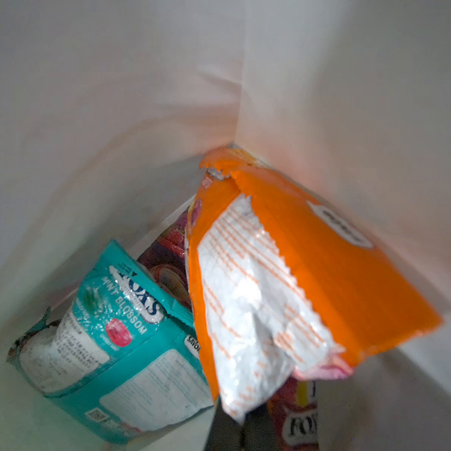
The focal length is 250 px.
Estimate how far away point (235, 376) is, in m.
0.07
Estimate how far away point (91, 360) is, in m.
0.15
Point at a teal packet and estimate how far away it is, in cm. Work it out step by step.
Position in the image: (113, 360)
Endpoints: (69, 308), (185, 419)
Size in the image = sqrt((185 - 69)^2 + (419 - 308)^2) = 161 px
Real size: about 9.9 cm
Depth = focal length * real size / size in the image = 250 * 9.9 / 161 = 15.4 cm
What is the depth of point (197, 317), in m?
0.09
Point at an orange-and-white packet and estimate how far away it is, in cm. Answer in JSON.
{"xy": [283, 321], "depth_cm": 7.1}
